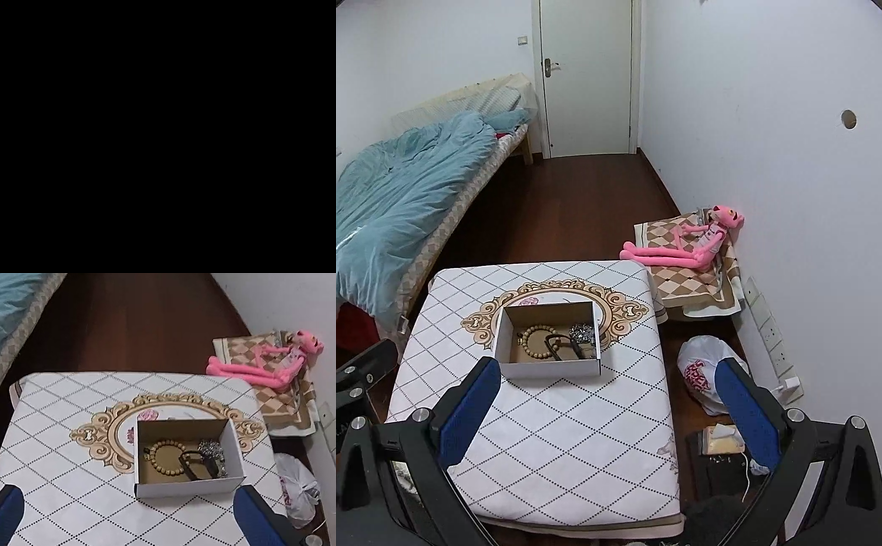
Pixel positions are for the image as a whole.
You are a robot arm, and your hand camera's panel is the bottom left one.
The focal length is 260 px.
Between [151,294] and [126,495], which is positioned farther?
[151,294]

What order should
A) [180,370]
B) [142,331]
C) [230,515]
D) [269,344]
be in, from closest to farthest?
[230,515] → [269,344] → [180,370] → [142,331]

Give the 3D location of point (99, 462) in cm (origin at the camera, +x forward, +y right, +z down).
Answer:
(46.2, -12.6, 10.1)

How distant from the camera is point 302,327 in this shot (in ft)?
3.17

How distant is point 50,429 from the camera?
49.3cm

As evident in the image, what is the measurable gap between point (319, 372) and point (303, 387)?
0.09 metres

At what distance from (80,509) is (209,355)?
120.2 centimetres

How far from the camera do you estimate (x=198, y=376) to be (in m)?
0.64

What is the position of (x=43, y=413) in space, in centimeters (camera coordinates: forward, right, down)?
(51.6, -26.9, 0.8)

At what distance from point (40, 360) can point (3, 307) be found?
0.68m

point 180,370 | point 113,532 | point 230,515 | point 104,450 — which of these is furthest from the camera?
point 180,370

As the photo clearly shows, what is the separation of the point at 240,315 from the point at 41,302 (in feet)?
4.06

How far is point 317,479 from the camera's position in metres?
0.87

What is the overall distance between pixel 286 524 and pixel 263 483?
0.43 meters

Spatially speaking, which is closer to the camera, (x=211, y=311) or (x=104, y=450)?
(x=104, y=450)

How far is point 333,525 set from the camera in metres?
0.73

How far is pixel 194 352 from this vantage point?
1.44 meters

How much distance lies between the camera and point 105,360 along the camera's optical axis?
1.31 metres

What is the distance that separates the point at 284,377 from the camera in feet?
2.78

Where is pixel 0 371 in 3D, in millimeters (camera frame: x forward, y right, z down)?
(624, -477, -113)

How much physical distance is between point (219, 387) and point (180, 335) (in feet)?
3.20

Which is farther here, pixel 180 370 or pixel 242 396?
pixel 180 370

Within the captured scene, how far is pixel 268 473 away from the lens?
0.49m
